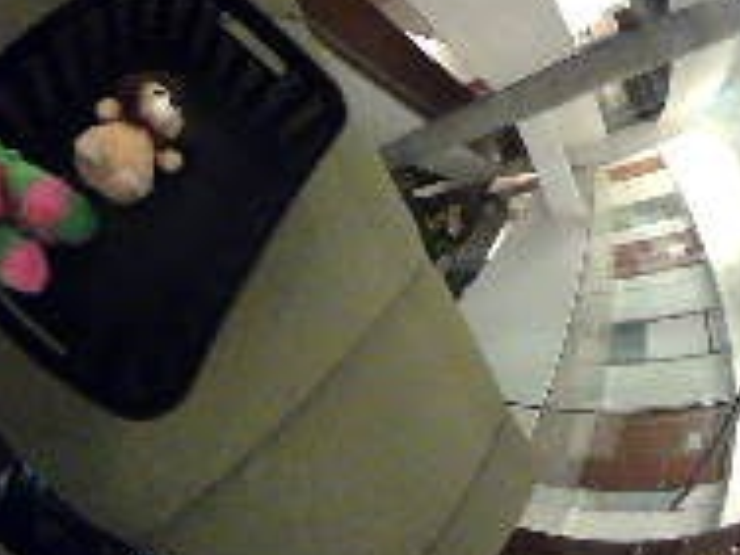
The camera sees the point at <391, 131> at a depth of seventeen feet.
Between the point at <608, 356> and the point at <364, 379>, the object deeper in the scene is the point at <608, 356>.
Measured from the camera, the farther of the point at <305, 155> and the point at <635, 308> is the point at <635, 308>.
